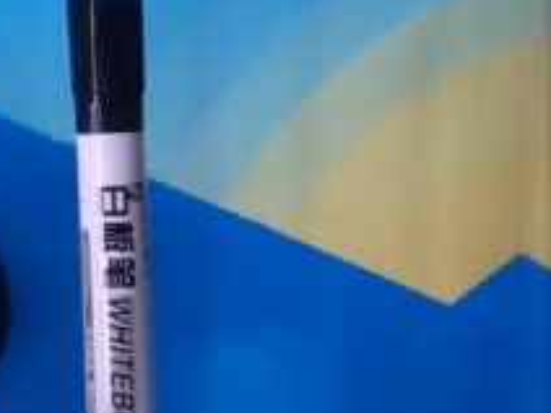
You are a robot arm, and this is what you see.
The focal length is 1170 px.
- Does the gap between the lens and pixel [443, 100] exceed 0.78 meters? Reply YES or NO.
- NO
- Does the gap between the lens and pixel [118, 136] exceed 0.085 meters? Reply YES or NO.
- YES
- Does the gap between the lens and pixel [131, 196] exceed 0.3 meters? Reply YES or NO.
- NO
